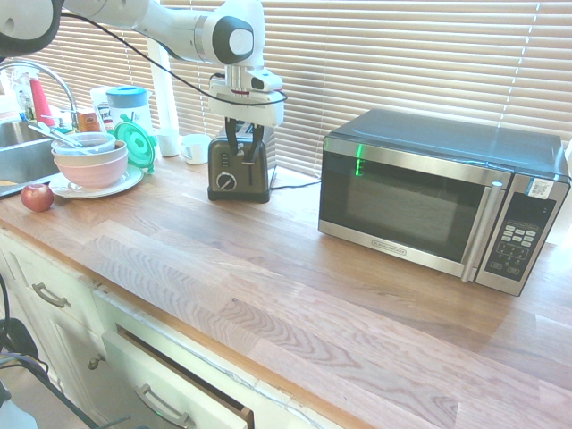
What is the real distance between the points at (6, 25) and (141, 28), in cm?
33.5
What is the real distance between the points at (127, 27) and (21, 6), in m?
0.206
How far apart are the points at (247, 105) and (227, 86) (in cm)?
6.6
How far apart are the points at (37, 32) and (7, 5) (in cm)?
3.2
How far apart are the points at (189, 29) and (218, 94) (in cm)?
18.8
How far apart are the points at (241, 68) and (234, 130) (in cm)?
16.1
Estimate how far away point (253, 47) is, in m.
0.711
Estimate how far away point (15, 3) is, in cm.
32.9
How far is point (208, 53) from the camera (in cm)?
66.9
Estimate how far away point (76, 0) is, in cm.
44.4
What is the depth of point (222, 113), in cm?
85.4
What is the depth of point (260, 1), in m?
0.717
